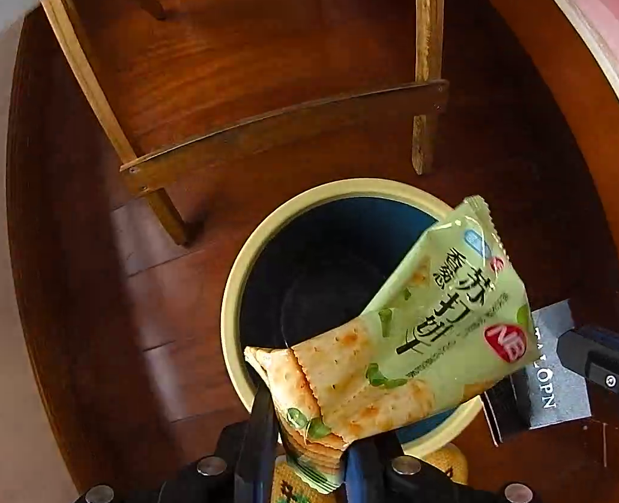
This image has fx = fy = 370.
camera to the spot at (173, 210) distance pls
Somewhere near 522 mm.

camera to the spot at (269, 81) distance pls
Somewhere near 636 mm.

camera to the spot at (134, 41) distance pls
Somewhere near 656 mm.

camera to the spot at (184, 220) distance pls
Somewhere near 587 mm.

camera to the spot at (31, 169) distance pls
Somewhere near 578 mm.

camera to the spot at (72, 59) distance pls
Somewhere near 296 mm.

